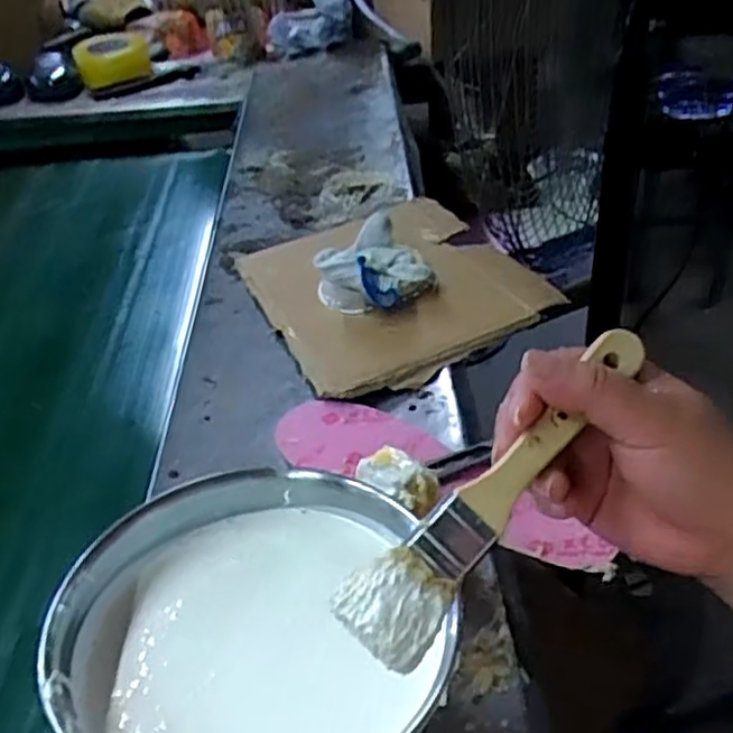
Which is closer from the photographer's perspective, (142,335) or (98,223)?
(142,335)

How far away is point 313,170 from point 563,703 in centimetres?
84.5

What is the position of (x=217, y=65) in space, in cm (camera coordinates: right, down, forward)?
(-30.5, -61.8, 159.8)

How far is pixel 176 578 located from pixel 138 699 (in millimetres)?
64

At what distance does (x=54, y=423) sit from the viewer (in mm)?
710

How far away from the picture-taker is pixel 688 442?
0.291 m

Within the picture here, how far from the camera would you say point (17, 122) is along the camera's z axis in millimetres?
1488

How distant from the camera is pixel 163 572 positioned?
1.293ft

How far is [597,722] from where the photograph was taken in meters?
1.108

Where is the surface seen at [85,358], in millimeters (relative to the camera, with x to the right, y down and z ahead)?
(-290, -9, 800)

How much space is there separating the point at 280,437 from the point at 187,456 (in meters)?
0.071

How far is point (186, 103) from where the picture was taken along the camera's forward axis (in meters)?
1.420

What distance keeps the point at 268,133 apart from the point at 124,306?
0.422m

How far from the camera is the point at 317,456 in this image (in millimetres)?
574

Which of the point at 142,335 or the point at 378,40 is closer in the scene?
the point at 142,335

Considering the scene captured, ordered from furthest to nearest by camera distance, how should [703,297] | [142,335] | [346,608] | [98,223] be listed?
[703,297]
[98,223]
[142,335]
[346,608]

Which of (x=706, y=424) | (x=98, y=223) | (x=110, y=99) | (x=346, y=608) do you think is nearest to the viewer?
(x=346, y=608)

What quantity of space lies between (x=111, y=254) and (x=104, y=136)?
66.2 centimetres

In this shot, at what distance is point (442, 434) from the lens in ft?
1.882

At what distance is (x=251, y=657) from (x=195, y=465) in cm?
24.3

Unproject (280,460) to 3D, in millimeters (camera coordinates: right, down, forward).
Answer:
(-65, 71, 586)

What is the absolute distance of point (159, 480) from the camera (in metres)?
0.561
